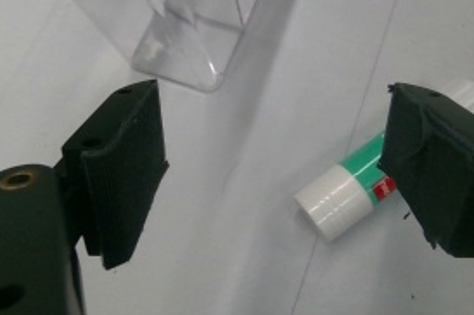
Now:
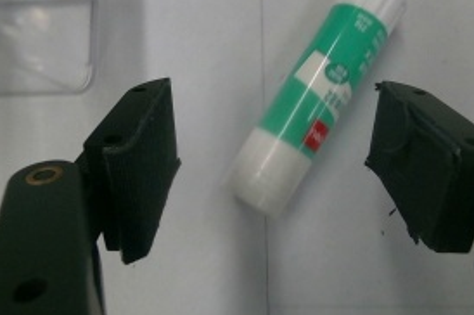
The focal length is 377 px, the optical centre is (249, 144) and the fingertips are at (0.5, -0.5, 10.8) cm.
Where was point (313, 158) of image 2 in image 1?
[376, 205]
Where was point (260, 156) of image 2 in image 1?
[335, 184]
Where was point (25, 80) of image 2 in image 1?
[170, 68]
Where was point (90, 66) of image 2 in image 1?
[222, 76]
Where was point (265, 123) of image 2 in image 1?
[345, 164]
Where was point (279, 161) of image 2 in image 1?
[348, 193]
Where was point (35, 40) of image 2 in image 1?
[190, 44]
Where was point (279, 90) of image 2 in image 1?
[363, 145]
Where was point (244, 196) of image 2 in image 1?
[309, 212]
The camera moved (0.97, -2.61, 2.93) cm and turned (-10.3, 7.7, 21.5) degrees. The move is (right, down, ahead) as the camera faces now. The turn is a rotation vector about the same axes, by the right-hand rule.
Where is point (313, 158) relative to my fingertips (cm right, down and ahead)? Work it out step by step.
Match in image 1: (376, 205)
Lens distortion: small
Corrected for the turn = (376, 205) rotated by (10.3, -7.7, -21.5) degrees = (323, 98)
Parallax in y = 98 - 158 = -60 px
Pixels from centre = 98 - 144 = -46 px
Depth = (focal length · move down - pixels from centre · move ahead) / parallax = (377 · (-2.61) - (-46) · 2.93) / (-60) = (-983.97 - (-134.78)) / (-60) = -849.19 / (-60) = 14.2 cm
Right of the camera = (x - centre x) · depth / focal length = (313 - 249) · 14.2 / 377 = 2.4 cm
Down from the camera = (y - centre y) · depth / focal length = (158 - 144) · 14.2 / 377 = 0.5 cm
Offset = (right, down, depth) - fingertips = (2.4, 0.5, 14.2) - (0.5, -0.5, 10.8) = (1.9, 1.0, 3.4) cm
Would the fingertips close on that exact spot? no
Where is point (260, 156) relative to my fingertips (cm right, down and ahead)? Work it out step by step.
Match in image 1: (335, 184)
Lens distortion: small
Corrected for the turn = (335, 184) rotated by (10.3, -7.7, -21.5) degrees = (280, 93)
Parallax in y = 93 - 156 = -63 px
Pixels from centre = 93 - 144 = -51 px
Depth = (focal length · move down - pixels from centre · move ahead) / parallax = (377 · (-2.61) - (-51) · 2.93) / (-63) = (-983.97 - (-149.43)) / (-63) = -834.54 / (-63) = 13.2 cm
Right of the camera = (x - centre x) · depth / focal length = (260 - 249) · 13.2 / 377 = 0.4 cm
Down from the camera = (y - centre y) · depth / focal length = (156 - 144) · 13.2 / 377 = 0.4 cm
Offset = (right, down, depth) - fingertips = (0.4, 0.4, 13.2) - (0.5, -0.5, 10.8) = (-0.1, 0.9, 2.4) cm
Would the fingertips close on that exact spot? no
